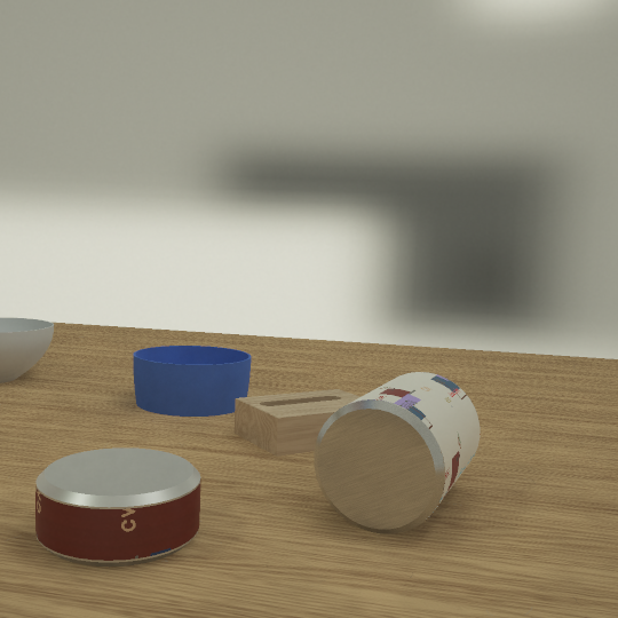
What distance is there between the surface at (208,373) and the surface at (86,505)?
29 cm.
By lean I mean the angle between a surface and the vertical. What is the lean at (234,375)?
2 degrees.
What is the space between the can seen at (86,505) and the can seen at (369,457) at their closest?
7 cm.
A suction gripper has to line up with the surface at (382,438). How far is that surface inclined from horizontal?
90 degrees.
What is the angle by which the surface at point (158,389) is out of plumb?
5 degrees.
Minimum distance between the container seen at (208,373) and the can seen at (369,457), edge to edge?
18 cm.
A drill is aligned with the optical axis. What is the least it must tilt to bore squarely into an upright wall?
5 degrees.
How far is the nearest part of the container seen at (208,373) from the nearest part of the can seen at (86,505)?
21 cm.
